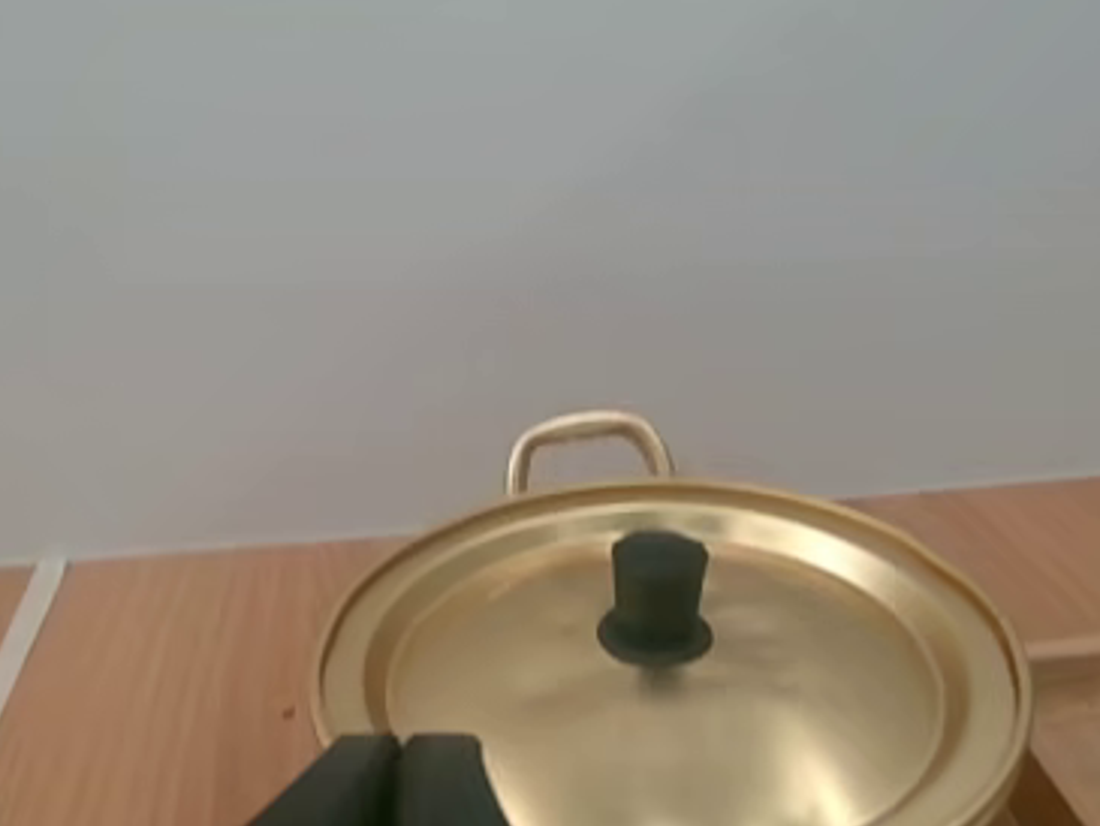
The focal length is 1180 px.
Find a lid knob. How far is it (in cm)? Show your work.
Position in the image: (652, 628)
Endpoints: (653, 532), (653, 664)
Size in the image = 664 - 532 = 132 px
True size ~ 3.1 cm
Distance = focal length * true size / size in the image = 1180 * 3.1 / 132 = 27.7 cm
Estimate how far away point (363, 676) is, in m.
0.277
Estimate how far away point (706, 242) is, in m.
0.454
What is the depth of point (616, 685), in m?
0.268
